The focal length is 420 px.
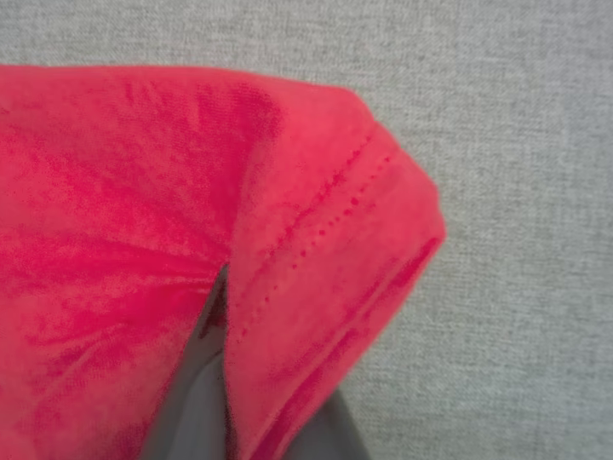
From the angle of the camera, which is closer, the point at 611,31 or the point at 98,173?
the point at 98,173

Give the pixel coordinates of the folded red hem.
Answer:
[323,211]

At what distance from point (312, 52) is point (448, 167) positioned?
5.4 cm

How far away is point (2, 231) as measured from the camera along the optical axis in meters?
0.117

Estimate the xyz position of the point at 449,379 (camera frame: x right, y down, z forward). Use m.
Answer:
(0.041, 0.044, 0.129)

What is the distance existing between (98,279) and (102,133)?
44 millimetres

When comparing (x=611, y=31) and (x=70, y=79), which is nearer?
(x=70, y=79)

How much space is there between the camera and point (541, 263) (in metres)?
0.132

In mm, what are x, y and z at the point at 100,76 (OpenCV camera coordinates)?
(-57, -43, 110)

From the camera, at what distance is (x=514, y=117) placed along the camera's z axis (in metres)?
0.134

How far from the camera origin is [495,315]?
0.130 meters

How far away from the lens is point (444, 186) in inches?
5.15

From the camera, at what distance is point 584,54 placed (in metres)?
0.138

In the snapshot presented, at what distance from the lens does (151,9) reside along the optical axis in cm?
12.8

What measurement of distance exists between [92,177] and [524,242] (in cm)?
12.8

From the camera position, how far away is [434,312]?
0.423 feet

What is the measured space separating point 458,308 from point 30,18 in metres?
0.165
